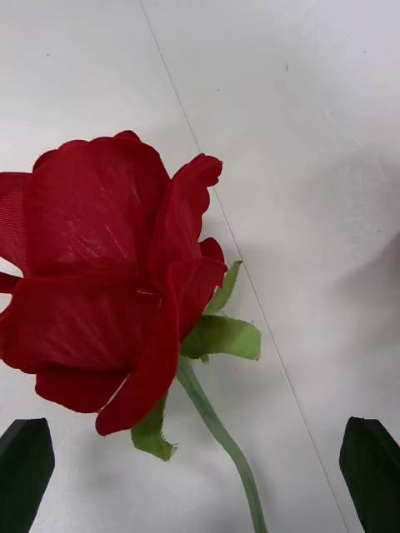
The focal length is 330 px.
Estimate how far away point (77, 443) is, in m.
0.132
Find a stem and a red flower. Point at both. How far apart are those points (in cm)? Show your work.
Stem: pixel (187, 376), depth ≈ 14.1 cm
Red flower: pixel (112, 267), depth ≈ 8.7 cm
Gap in the image plane ≈ 5.1 cm
Depth gap = 14.1 - 8.7 = 5.4 cm
Total distance = sqrt(gap in the image plane^2 + depth gap^2) = sqrt(5.1^2 + 5.4^2) = 7.4 cm
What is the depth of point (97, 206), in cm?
8.6
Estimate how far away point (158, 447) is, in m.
0.129
